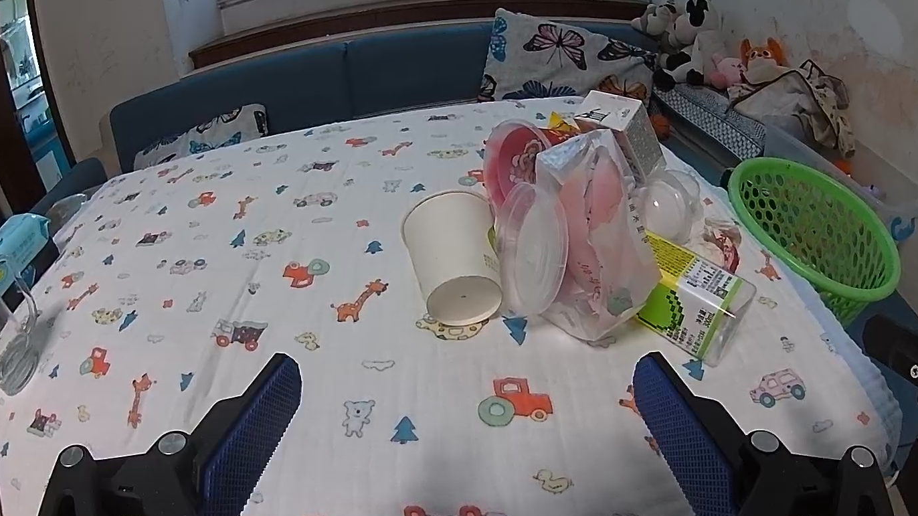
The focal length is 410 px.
Is a finger opening of 8 centimetres too small for the white paper cup?
Answer: nope
Against the white paper cup, is the tissue box at column 625, row 116 positioned right or left in this shot?
Answer: right
can you tell me if the white paper cup is down or up from the tissue box at column 625, row 116 in the picture?
Answer: down
When the round white lid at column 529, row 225 is moved to the tissue box at column 625, row 116, is the motion up or down in the image?
Answer: up
